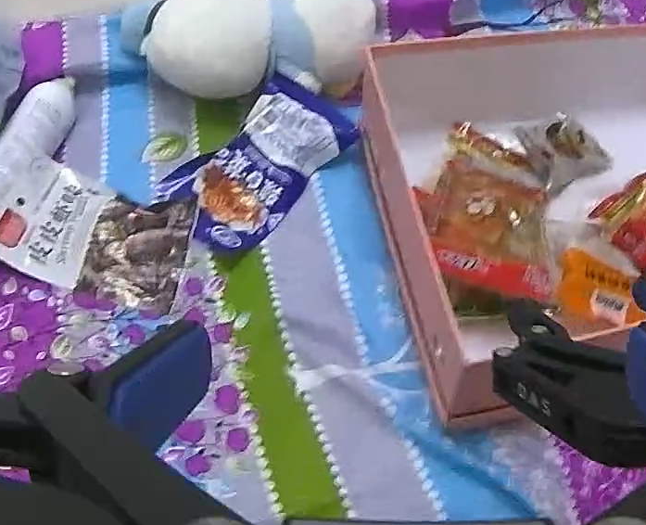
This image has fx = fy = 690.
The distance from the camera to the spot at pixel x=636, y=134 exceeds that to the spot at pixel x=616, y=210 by 93 millimeters.
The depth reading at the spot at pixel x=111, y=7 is 721 millimeters.
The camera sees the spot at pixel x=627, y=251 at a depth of 560 millimeters.
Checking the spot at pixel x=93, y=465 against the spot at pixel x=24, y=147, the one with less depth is the spot at pixel x=93, y=465.
